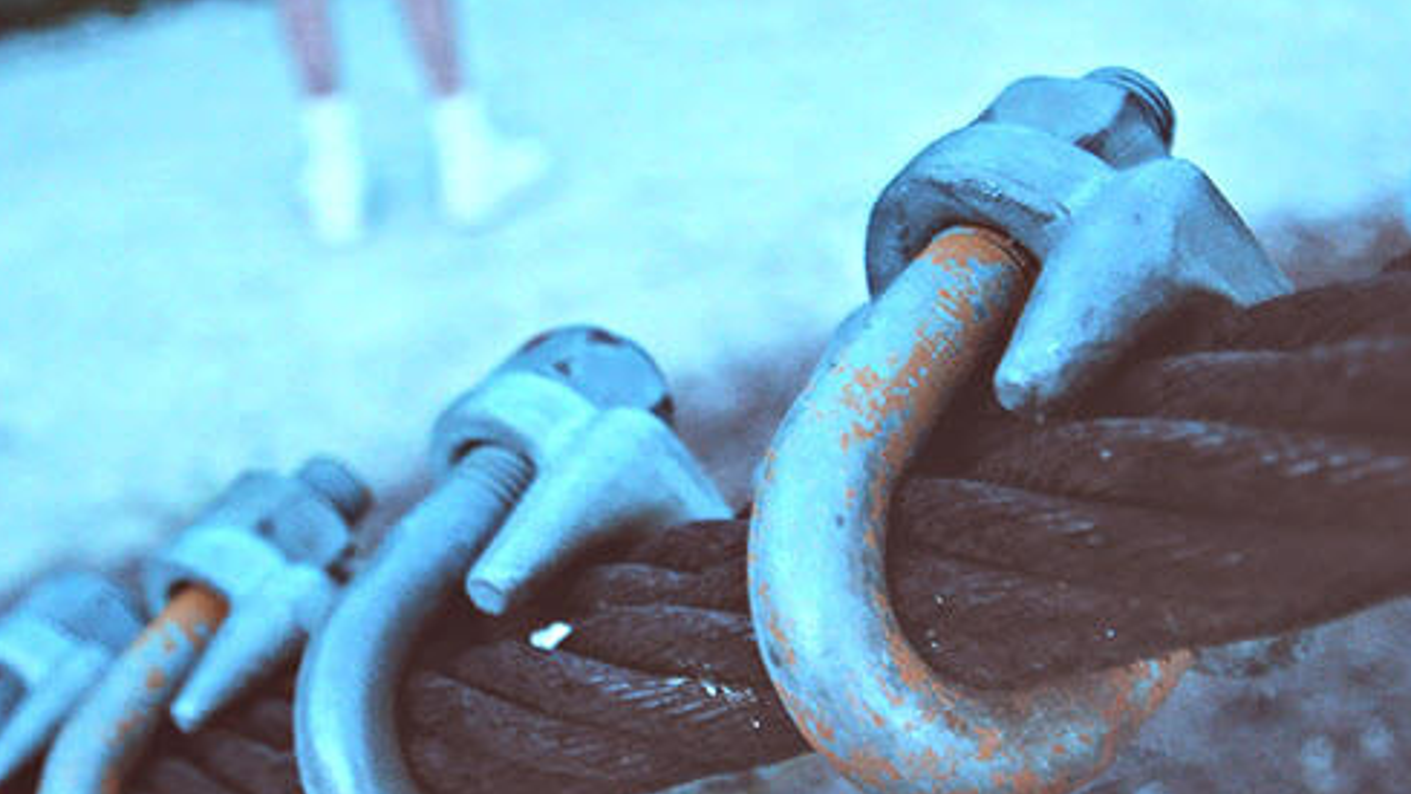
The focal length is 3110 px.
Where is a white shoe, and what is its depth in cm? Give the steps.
Pixel: (333, 171)
Edge pixels: (327, 96), (339, 243)
Apparent span = √((339 − 327)² + (243 − 96)²) = 147 px
Real span ≈ 20.0 cm
Depth = focal length × real span ÷ apparent span = 3110 × 20.0 ÷ 147 = 423.1 cm
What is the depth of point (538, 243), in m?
4.078
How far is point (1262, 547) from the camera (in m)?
1.055
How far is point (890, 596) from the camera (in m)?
1.154
